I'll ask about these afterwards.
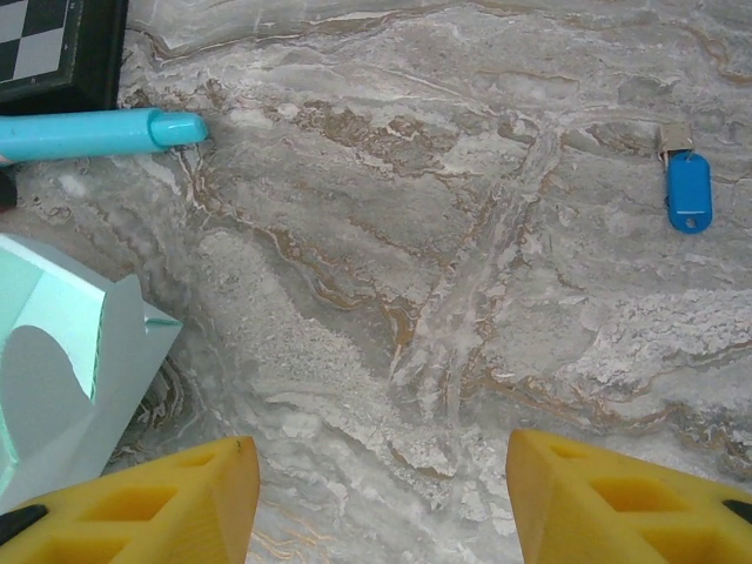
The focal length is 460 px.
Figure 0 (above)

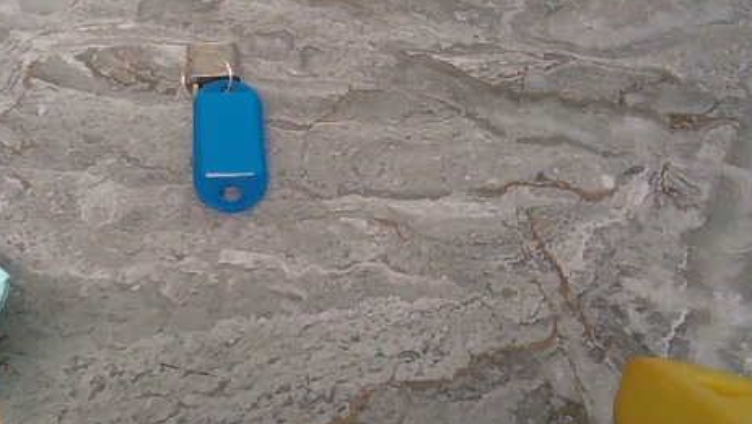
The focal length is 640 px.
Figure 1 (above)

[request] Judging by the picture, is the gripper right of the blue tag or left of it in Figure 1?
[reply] right
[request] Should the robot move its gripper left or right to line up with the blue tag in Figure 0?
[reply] right
